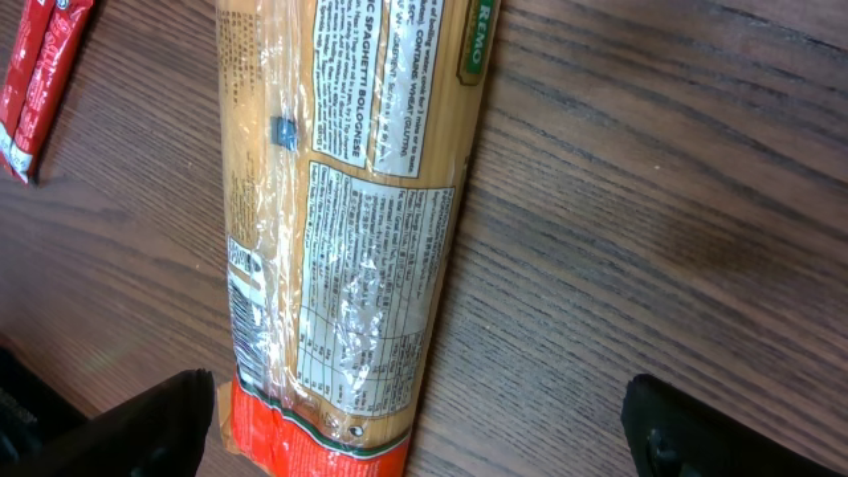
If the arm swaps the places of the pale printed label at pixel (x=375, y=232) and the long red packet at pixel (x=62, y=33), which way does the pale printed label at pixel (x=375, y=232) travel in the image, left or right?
left

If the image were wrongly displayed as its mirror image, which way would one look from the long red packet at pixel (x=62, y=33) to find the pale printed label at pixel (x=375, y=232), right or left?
left

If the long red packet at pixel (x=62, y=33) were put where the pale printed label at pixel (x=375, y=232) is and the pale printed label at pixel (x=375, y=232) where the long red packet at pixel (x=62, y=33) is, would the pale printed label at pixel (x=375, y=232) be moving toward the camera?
no

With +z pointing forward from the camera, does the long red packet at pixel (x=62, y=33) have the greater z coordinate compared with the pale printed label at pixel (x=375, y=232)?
yes

